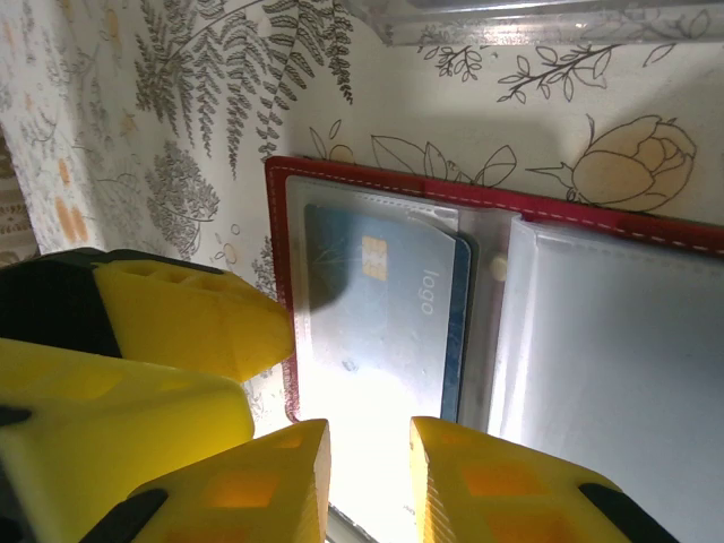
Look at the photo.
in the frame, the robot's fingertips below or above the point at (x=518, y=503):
above
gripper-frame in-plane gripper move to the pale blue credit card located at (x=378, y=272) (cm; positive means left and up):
[-0.3, 2.0]
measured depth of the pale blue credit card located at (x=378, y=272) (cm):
12.2
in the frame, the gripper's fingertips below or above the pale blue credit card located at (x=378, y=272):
below
